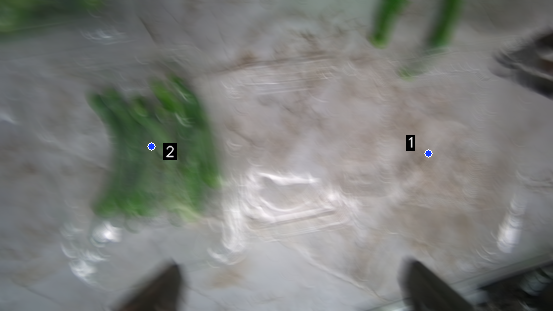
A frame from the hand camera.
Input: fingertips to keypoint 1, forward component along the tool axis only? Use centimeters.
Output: Around 19 centimetres.
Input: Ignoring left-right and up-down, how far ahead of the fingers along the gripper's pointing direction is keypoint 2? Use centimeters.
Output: Around 11 centimetres.
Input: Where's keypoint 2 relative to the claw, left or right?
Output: Left.
